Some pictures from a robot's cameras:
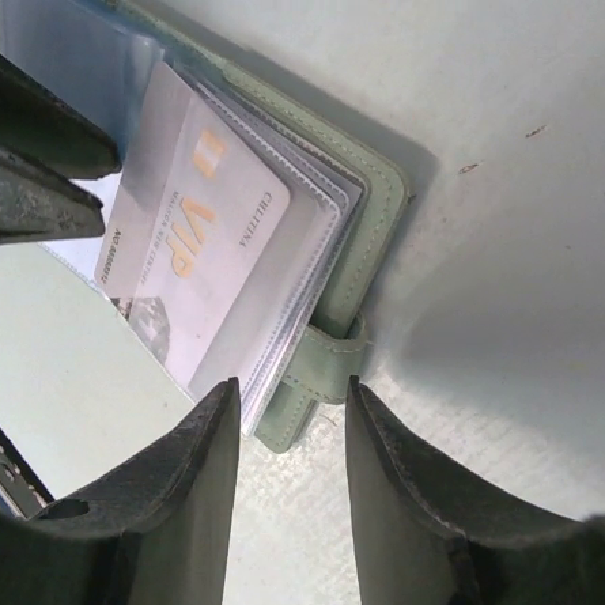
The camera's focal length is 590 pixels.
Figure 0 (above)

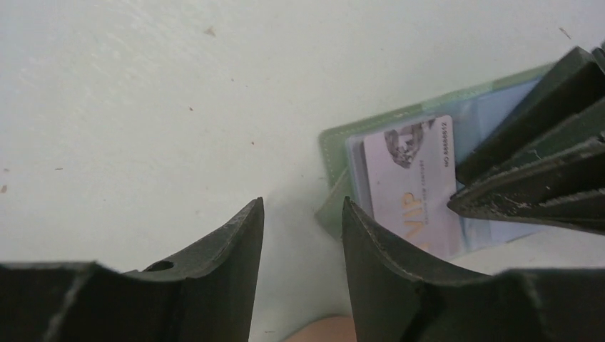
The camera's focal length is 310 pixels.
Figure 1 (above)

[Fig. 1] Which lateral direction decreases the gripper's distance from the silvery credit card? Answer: right
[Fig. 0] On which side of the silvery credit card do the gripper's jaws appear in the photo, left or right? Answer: right
